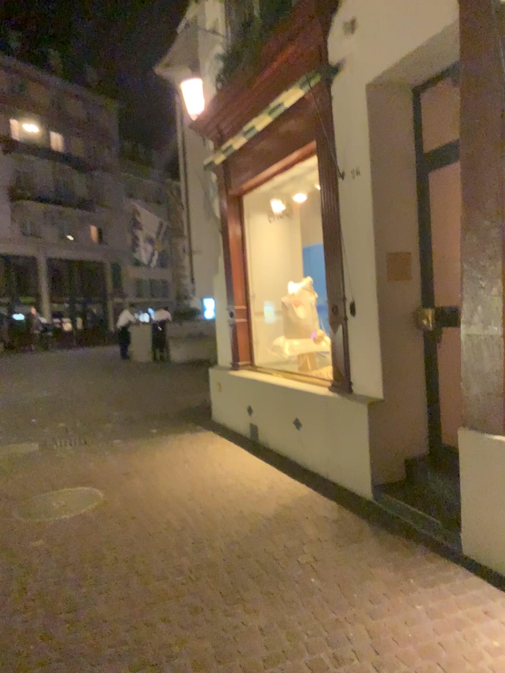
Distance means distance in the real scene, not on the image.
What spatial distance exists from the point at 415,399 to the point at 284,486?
4.13 ft

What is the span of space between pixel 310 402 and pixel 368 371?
3.00 ft

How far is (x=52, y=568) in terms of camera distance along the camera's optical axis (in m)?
3.44

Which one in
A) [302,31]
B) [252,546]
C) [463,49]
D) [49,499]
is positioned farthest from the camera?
[49,499]

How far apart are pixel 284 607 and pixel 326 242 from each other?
8.96 feet

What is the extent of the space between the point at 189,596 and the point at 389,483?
169cm

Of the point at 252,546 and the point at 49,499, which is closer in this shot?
the point at 252,546

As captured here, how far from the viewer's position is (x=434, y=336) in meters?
4.05

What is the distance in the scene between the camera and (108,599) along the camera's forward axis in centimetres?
301

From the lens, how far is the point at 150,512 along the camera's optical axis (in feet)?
13.8

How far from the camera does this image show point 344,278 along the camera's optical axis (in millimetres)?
4395

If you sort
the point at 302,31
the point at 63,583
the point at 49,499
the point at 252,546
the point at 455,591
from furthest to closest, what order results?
the point at 49,499, the point at 302,31, the point at 252,546, the point at 63,583, the point at 455,591

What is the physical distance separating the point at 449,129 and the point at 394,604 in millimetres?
3155

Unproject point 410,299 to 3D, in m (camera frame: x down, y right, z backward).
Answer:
(-0.21, 1.16, -4.09)

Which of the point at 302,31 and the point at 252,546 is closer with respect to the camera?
the point at 252,546

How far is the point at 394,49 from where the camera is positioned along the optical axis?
139 inches

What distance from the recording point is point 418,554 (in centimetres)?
315

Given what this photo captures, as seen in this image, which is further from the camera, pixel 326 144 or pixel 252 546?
pixel 326 144

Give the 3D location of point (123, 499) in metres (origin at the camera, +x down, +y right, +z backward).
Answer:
(1.37, -1.03, -4.53)

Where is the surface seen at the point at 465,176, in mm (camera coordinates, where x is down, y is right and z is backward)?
(-816, 1142, -3004)

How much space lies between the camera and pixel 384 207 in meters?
3.97

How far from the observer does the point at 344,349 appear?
4.47 meters

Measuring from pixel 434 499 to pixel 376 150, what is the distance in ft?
7.88
